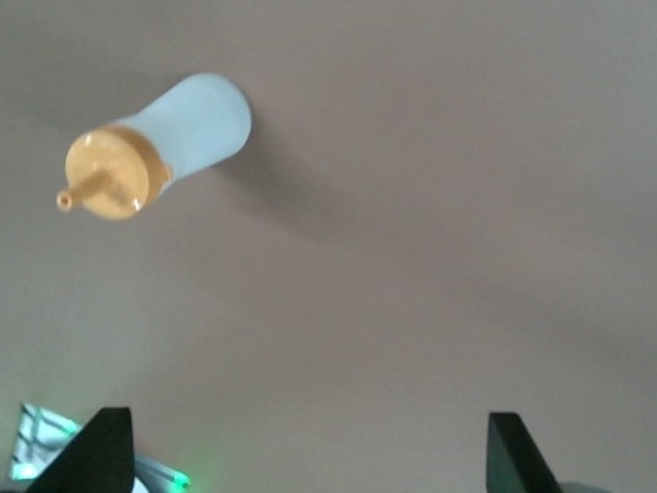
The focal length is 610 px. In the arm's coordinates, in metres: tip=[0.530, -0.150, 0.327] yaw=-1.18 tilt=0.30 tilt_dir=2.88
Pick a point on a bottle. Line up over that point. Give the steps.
Bottle: at (172, 148)
Spot straight below the gripper: (414, 136)
Offset right in the picture ≈ -0.142 m
Offset up in the picture ≈ 0.016 m
Picture right, in the arm's axes = (cos(yaw), sin(yaw)) = (cos(-1.18), sin(-1.18)) = (0.381, -0.925)
Picture up, in the arm's axes = (-sin(yaw), cos(yaw)) = (0.925, 0.381)
Move = offset right × picture right + offset up × picture up = -0.142 × (0.381, -0.925) + 0.016 × (0.925, 0.381) = (-0.039, 0.137) m
Target = tip + move = (0.530, -0.150) + (-0.039, 0.137) = (0.491, -0.013) m
Length of the move = √((-0.039)² + 0.137²) = 0.142 m
Lined up before the move (within 0.02 m)? 0.142 ≥ 0.02, so no
